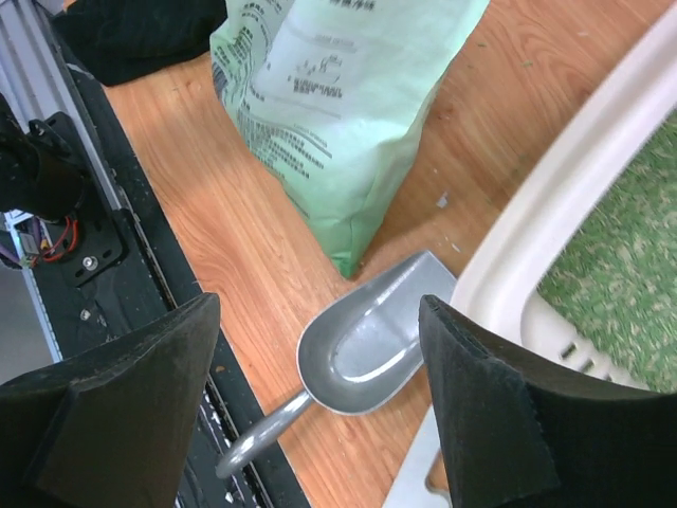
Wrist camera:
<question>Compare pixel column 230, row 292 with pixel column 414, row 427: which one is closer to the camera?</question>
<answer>pixel column 414, row 427</answer>
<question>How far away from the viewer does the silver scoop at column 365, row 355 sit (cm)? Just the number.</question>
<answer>33.5</answer>
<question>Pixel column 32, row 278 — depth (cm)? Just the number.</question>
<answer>42.8</answer>
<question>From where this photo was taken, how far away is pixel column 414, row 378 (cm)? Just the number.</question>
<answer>32.8</answer>
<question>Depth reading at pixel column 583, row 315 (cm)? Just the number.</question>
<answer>30.2</answer>
